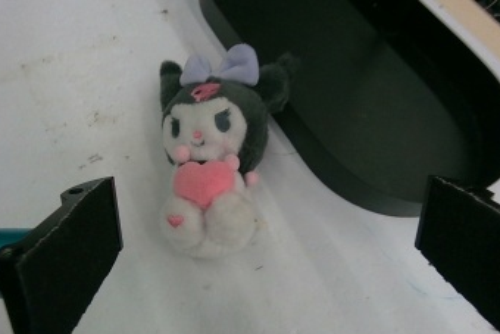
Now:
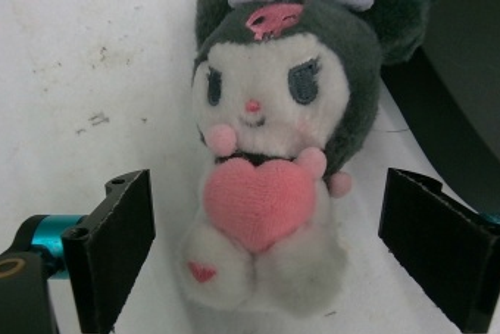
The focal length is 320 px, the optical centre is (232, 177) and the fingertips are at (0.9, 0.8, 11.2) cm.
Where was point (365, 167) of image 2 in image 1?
[272, 176]
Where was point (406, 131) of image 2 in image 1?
[295, 153]
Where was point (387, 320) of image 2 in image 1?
[295, 267]
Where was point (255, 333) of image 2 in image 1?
[210, 286]
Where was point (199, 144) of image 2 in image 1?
[165, 169]
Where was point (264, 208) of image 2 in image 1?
[206, 180]
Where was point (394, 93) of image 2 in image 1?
[286, 131]
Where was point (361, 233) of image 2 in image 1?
[273, 216]
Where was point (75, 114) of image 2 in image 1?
[78, 155]
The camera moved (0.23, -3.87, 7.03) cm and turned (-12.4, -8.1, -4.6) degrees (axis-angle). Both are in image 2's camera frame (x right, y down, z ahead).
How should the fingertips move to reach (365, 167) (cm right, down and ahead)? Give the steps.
Match in image 1: (272, 176)
Lens distortion: small
With the camera's turn undone = (272, 176) rotated by (12.4, 8.1, 4.6) degrees = (324, 110)
Disparity in y = 110 - 167 = -57 px
Pixels from centre = 110 - 177 = -67 px
Depth = (focal length × move down - pixels from centre × move ahead) / disparity = (320 × (-3.87) - (-67) × 7.03) / (-57) = (-1238.4 - (-471.01)) / (-57) = -767.39 / (-57) = 13.5 cm
Right of the camera = (x - centre x) × depth / focal length = (365 - 232) × 13.5 / 320 = 5.6 cm
Down from the camera = (y - centre y) × depth / focal length = (167 - 177) × 13.5 / 320 = -0.4 cm
From the fingertips = (right, down, depth) - fingertips = (5.6, -0.4, 13.5) - (0.9, 0.8, 11.2) = (4.7, -1.2, 2.3) cm
Between the fingers? no
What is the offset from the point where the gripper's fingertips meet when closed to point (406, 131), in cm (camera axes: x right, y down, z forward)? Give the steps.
Match in image 1: (295, 153)
Lens distortion: small
With the camera's turn undone = (295, 153) rotated by (12.4, 8.1, 4.6) degrees = (352, 86)
Disparity in x = 352 - 406 = -54 px
Pixels from centre = 352 - 232 = 120 px
Depth = (focal length × move right - pixels from centre × move ahead) / disparity = (320 × 0.23 - 120 × 7.03) / (-54) = (73.6 - 843.6) / (-54) = -770 / (-54) = 14.3 cm
Right of the camera = (x - centre x) × depth / focal length = (406 - 232) × 14.3 / 320 = 7.8 cm
Down from the camera = (y - centre y) × depth / focal length = (131 - 177) × 14.3 / 320 = -2.1 cm
From the fingertips = (right, down, depth) - fingertips = (7.8, -2.1, 14.3) - (0.9, 0.8, 11.2) = (6.9, -2.9, 3.1) cm
Between the fingers? no
